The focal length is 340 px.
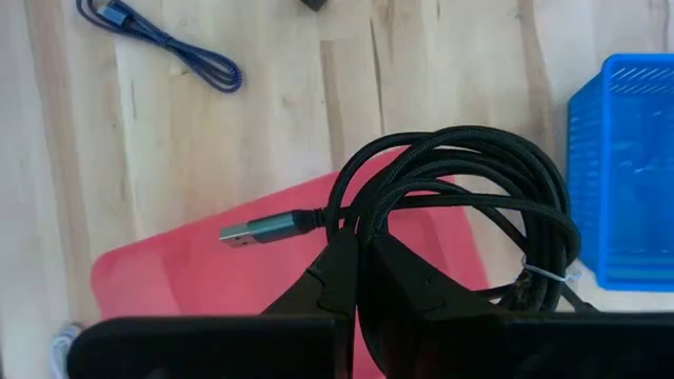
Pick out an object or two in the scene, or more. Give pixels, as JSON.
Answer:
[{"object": "black coiled cable", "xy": [463, 200]}]

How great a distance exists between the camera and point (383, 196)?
0.11m

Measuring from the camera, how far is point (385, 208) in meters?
0.11

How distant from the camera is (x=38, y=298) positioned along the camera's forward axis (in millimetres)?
305

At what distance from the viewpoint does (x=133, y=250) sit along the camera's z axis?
29.9 centimetres

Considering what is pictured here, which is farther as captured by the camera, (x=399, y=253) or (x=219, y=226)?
(x=219, y=226)

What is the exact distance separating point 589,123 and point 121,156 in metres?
0.37

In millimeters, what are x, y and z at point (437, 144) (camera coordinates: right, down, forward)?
(34, -14, 114)

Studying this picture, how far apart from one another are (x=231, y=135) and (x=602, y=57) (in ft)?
1.01

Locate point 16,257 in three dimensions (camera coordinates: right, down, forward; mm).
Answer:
(-285, 63, 305)

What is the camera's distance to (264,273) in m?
0.29

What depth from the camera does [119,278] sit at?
300mm

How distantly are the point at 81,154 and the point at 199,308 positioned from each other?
0.561 feet

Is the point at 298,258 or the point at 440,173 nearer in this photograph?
the point at 440,173

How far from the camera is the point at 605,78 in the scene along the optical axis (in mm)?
220

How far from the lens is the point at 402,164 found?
0.374 ft

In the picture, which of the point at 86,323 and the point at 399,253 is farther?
the point at 86,323

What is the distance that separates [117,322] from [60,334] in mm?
368
